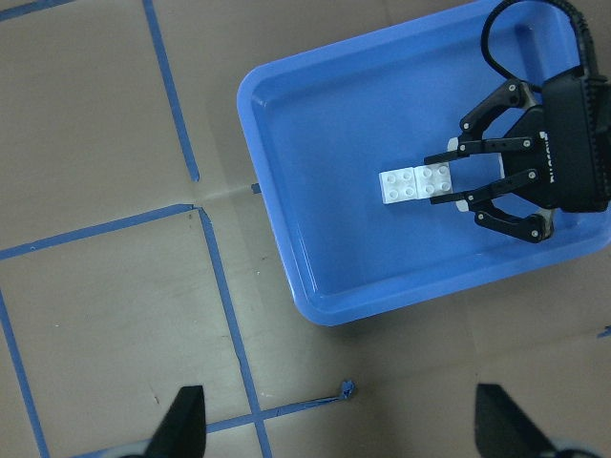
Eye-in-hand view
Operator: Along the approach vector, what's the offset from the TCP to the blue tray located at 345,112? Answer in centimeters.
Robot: It's 31.8 centimeters.
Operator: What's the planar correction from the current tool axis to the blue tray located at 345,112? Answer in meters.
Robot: The alignment correction needed for the blue tray located at 345,112 in the gripper's own frame is 0.024 meters right and 0.146 meters up.
